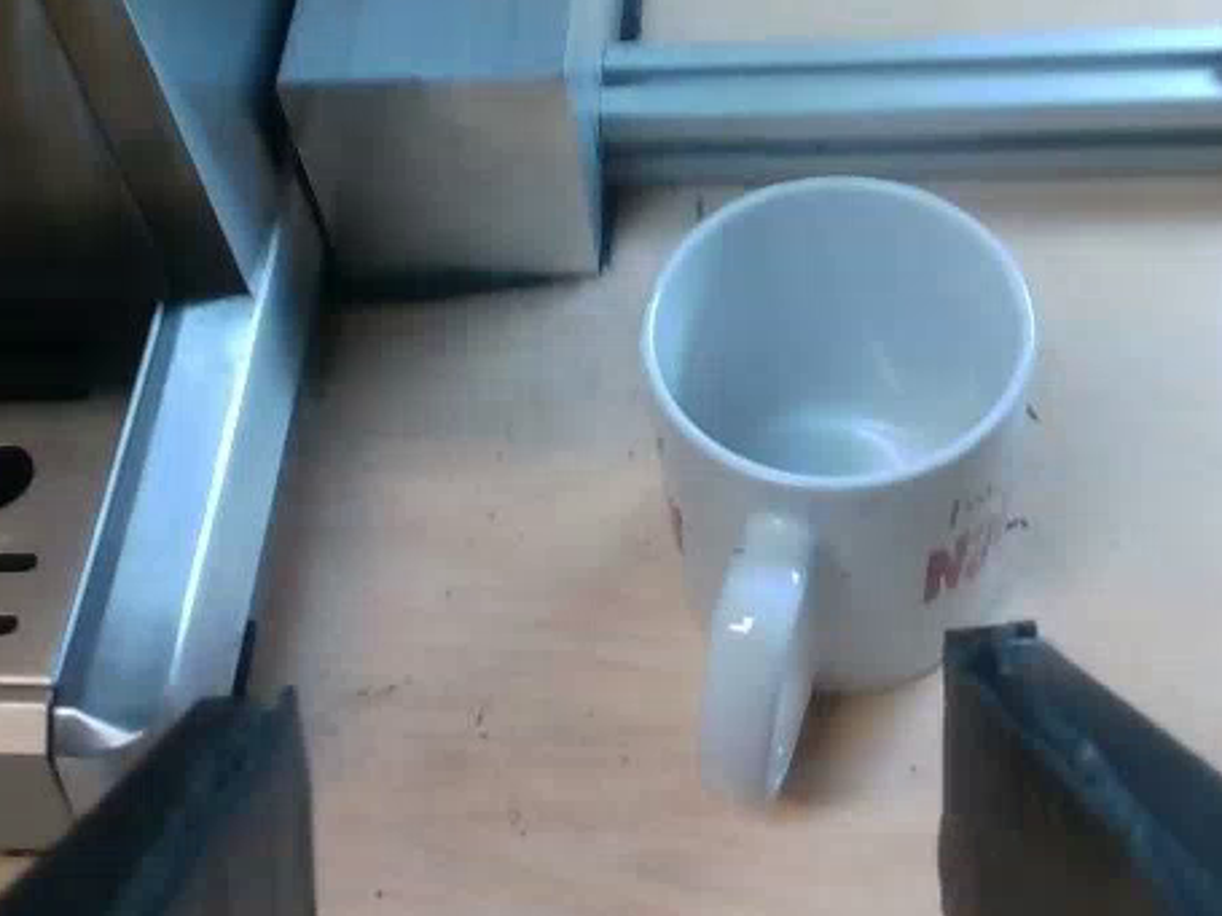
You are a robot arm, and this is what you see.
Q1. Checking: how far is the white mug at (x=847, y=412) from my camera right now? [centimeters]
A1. Roughly 40.6 centimeters.

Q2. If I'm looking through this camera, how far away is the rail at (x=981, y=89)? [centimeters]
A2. The rail at (x=981, y=89) sits about 45.9 centimeters away.

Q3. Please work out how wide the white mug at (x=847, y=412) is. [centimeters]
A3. roughly 7.4 centimeters

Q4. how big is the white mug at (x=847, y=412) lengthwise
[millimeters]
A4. around 121 millimeters

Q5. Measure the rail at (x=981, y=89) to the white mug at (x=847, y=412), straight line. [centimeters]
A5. About 11.4 centimeters.

